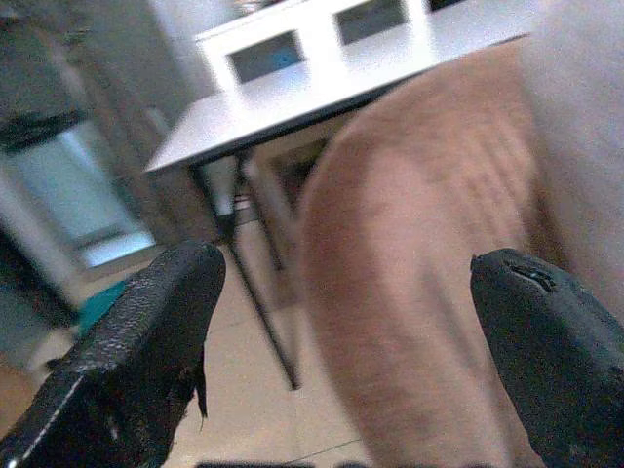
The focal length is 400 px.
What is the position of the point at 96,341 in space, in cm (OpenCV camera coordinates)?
(-3.5, 1.7, 6.1)

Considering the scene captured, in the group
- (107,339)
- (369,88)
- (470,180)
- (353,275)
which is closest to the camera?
(107,339)

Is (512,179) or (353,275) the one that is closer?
(353,275)

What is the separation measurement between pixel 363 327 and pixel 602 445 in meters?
0.300

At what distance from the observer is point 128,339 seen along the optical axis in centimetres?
6.1

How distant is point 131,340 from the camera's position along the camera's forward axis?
0.202 ft

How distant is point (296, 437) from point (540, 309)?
98.8cm

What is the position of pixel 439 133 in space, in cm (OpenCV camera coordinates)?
(16.3, -13.4, 53.3)

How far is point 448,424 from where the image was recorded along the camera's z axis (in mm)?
339

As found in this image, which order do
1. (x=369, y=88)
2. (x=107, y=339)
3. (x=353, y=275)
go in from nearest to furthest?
1. (x=107, y=339)
2. (x=353, y=275)
3. (x=369, y=88)

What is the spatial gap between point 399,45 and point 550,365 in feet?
3.163

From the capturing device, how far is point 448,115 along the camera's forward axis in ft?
1.788

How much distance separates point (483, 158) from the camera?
53.7 cm

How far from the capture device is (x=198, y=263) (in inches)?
3.27

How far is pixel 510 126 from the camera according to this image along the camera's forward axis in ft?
1.811

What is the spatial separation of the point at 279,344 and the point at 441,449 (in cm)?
67.0

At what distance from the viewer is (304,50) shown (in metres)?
1.212

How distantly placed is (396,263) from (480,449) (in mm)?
185

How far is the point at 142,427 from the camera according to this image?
0.214 ft

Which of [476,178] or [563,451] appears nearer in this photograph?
[563,451]

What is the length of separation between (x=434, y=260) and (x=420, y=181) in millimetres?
108

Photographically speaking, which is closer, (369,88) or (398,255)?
(398,255)

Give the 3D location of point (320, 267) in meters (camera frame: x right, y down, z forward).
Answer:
(0.002, 0.035, 0.406)
